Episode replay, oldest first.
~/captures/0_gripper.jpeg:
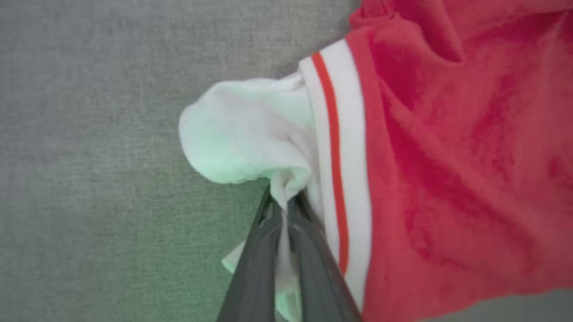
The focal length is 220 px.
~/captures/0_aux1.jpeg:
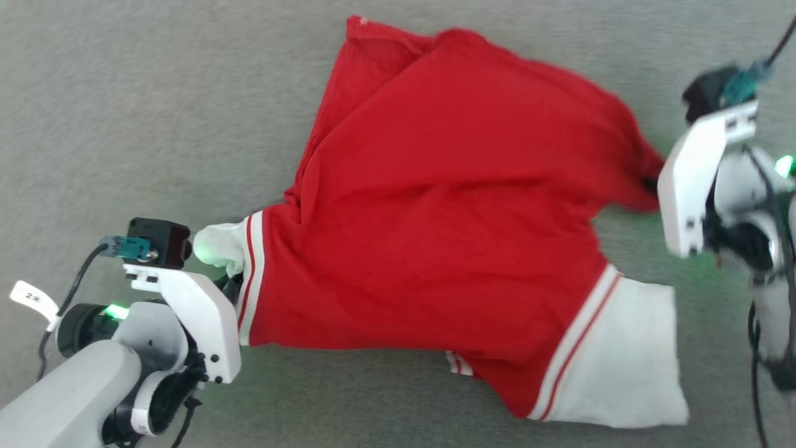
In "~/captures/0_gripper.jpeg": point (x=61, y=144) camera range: 5 inches.
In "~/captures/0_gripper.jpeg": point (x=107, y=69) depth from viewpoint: 5 inches.
